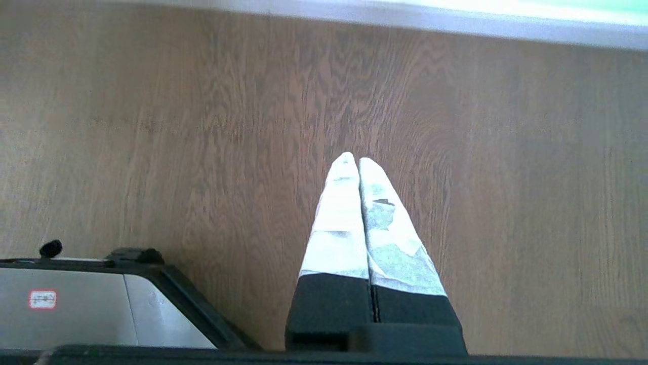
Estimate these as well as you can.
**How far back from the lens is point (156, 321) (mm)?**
373 mm

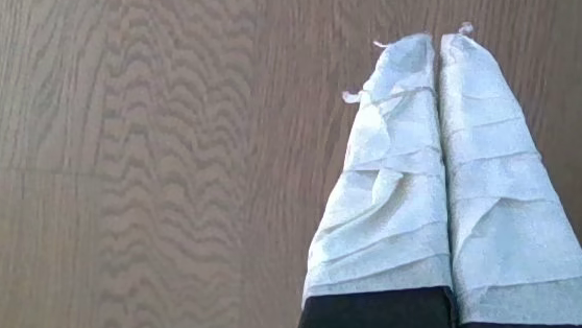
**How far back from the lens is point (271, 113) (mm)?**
598 mm

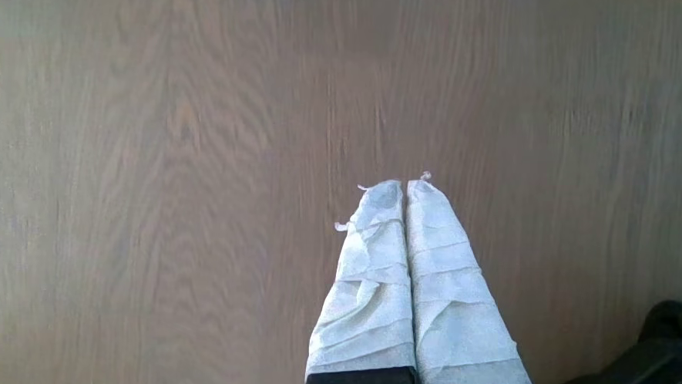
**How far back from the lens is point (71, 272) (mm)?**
609 mm

